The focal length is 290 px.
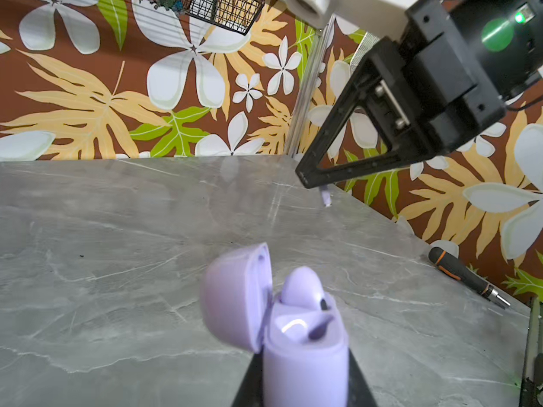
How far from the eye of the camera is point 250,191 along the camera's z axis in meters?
0.640

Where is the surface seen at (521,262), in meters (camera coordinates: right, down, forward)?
(0.524, 0.115, 0.561)

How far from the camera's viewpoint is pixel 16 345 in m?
0.269

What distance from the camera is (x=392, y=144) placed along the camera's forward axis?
167mm

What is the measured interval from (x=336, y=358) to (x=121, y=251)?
15.12 inches

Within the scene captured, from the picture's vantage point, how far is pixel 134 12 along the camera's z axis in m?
0.545

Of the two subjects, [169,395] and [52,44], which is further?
[52,44]

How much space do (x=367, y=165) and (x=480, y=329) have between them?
0.432 m

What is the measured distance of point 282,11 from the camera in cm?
73.4

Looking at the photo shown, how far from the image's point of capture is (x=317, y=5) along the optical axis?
6.66 inches

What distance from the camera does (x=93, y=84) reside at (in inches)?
21.96

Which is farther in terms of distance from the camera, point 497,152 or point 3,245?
point 497,152

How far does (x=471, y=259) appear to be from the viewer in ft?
2.065

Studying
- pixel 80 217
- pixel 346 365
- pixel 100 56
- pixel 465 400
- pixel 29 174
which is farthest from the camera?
pixel 100 56

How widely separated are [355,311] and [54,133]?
22.97 inches

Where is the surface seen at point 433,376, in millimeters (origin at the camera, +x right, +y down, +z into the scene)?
(197, 196, 337)

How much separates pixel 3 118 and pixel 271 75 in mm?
558

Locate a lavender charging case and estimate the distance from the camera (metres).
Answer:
[305, 383], 0.063 metres
